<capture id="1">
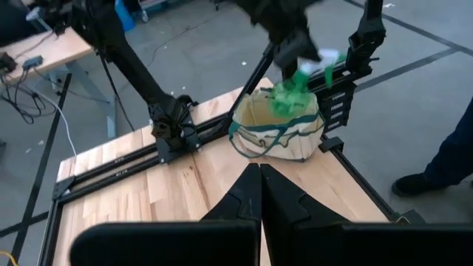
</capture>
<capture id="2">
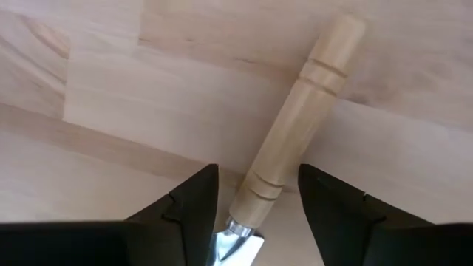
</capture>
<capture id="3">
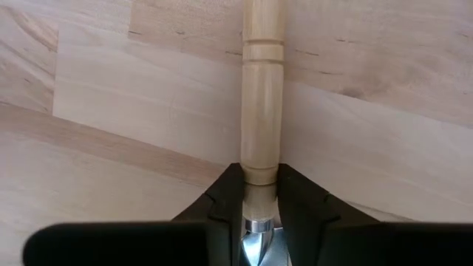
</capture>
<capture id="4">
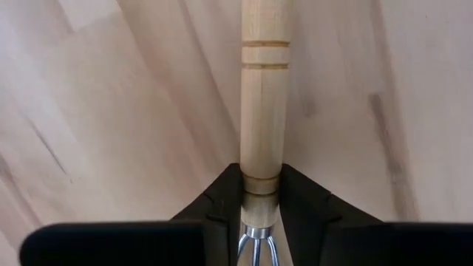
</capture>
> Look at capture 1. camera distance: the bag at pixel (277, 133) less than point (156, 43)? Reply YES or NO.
YES
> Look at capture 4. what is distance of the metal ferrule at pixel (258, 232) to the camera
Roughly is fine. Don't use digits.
Ten centimetres
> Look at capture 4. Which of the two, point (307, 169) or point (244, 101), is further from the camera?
Point (307, 169)
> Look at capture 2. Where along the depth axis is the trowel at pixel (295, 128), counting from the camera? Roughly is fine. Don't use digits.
Ten centimetres
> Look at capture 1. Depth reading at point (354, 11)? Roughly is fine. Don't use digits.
Two hundred eighty centimetres
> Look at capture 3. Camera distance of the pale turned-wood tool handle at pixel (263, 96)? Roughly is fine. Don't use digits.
Nine centimetres
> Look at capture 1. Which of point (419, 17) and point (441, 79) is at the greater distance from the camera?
Point (419, 17)
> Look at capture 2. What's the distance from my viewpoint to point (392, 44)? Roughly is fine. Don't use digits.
Ten centimetres
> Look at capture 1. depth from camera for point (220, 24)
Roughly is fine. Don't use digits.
Three hundred thirty-three centimetres
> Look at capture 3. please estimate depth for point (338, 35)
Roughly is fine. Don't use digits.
Ten centimetres
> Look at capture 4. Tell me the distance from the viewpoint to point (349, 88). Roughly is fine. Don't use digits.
Ten centimetres
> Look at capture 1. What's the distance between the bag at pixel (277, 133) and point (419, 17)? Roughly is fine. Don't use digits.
Two hundred eighty-six centimetres
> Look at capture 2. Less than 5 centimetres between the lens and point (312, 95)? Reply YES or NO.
NO
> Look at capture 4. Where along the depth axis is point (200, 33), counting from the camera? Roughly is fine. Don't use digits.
Ten centimetres
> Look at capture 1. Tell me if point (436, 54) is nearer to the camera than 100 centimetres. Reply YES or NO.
NO
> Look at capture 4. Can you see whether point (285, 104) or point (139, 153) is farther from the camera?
Point (139, 153)
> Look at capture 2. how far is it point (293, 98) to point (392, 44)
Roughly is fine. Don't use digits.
Five centimetres
